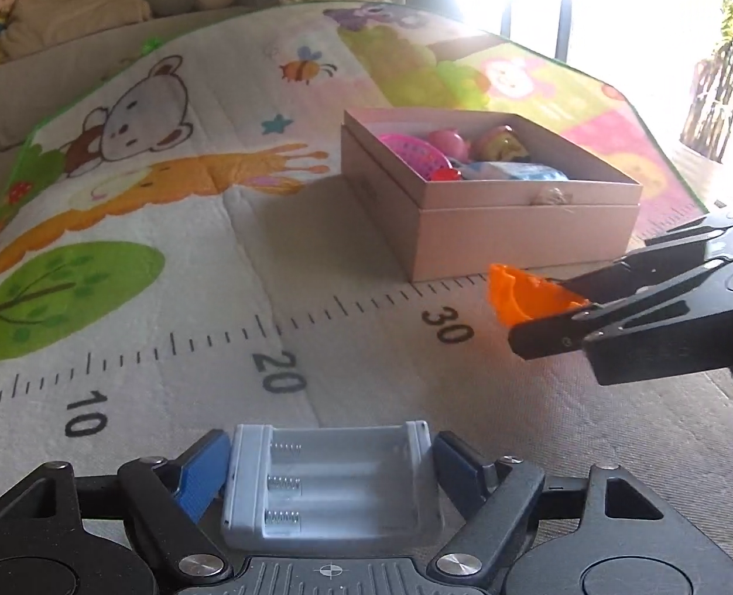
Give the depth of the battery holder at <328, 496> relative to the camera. approx. 5.2 inches
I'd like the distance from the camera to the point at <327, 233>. approx. 13.0 inches
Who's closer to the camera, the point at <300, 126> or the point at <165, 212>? the point at <165, 212>
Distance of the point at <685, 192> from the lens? approx. 16.2 inches
